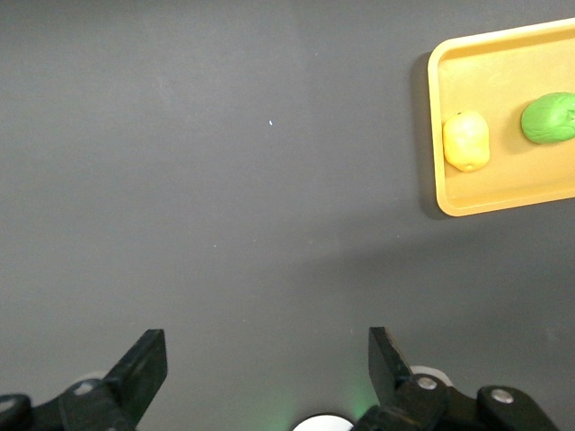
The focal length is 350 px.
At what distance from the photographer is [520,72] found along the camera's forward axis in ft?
1.76

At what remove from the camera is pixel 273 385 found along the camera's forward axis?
653mm

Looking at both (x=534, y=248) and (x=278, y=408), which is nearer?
(x=534, y=248)

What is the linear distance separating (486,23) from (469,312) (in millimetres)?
477

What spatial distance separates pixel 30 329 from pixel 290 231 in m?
0.50

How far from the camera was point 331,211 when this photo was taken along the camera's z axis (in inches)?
22.82

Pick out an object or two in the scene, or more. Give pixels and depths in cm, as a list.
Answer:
- tray (485,72): 53.4 cm

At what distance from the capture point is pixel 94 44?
20.15 inches

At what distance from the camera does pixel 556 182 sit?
0.58m

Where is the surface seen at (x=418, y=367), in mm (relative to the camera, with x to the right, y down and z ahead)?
(232, 270, 629)

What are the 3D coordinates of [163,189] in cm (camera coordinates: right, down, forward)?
(-20.6, -4.8, 56.4)

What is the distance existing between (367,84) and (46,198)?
1.793ft

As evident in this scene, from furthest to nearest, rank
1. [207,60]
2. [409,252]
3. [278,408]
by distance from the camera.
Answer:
1. [278,408]
2. [409,252]
3. [207,60]

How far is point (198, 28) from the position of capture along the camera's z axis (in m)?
0.51

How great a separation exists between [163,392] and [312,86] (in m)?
0.61

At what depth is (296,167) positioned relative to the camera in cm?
56.2

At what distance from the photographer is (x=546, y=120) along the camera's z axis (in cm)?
51.1

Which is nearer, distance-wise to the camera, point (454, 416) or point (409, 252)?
point (454, 416)
